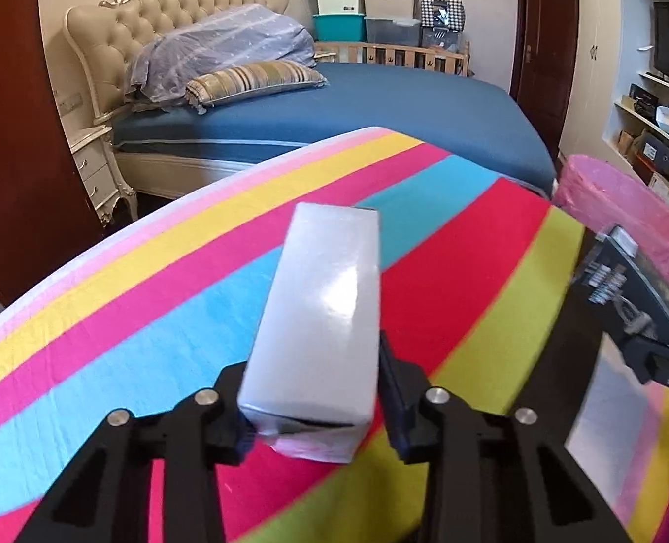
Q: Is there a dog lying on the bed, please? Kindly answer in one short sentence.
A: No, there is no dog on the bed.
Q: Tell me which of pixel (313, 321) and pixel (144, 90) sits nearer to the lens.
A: pixel (313, 321)
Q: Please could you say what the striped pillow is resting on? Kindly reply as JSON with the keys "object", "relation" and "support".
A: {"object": "striped pillow", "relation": "on", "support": "bed"}
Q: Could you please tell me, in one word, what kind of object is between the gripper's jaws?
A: Box
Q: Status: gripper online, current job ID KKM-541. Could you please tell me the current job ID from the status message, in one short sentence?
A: The current job ID is KKM-541.
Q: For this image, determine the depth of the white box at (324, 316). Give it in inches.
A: 3.5 inches
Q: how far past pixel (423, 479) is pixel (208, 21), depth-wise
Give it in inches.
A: 39.9 inches
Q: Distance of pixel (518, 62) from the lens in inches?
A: 95.9 inches
